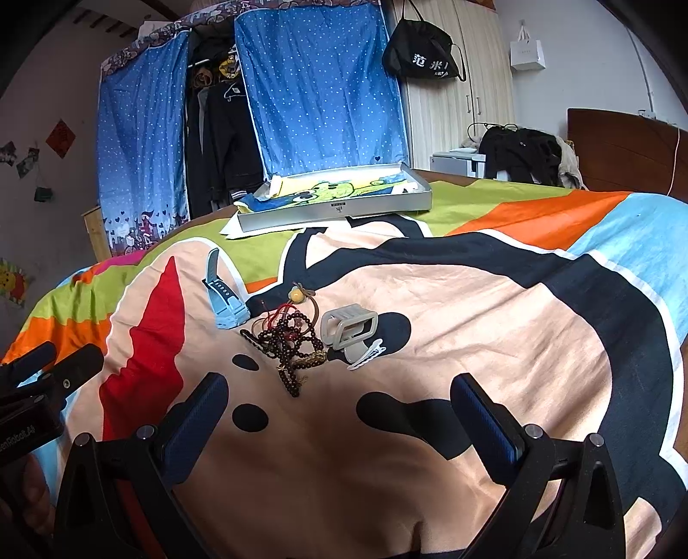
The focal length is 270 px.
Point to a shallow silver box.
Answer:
(340, 198)

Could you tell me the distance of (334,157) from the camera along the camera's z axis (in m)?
1.039

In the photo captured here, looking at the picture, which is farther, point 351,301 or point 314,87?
point 314,87

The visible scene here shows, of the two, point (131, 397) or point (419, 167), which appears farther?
point (419, 167)

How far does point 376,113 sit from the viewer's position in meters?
0.913

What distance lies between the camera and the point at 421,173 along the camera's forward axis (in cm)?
63.0

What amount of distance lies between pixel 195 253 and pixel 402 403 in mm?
418

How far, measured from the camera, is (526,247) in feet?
0.954

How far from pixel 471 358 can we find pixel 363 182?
49.0 cm

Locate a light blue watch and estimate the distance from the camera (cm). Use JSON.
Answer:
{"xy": [224, 297], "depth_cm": 31.6}

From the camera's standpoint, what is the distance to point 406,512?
0.107 meters

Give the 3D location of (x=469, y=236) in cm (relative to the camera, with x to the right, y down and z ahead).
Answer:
(18.6, -9.1, 34.0)

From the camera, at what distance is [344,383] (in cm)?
21.5

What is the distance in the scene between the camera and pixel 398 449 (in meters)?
0.148

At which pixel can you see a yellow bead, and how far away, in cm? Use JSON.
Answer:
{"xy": [297, 295], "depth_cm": 34.2}

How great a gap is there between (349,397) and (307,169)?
110.3 centimetres

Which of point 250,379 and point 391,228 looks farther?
point 391,228

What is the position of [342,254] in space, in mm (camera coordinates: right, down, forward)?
(4, -66, 382)

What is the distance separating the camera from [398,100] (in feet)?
3.038

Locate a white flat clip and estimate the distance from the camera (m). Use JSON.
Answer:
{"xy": [366, 355], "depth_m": 0.274}

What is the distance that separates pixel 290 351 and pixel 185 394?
0.424 ft
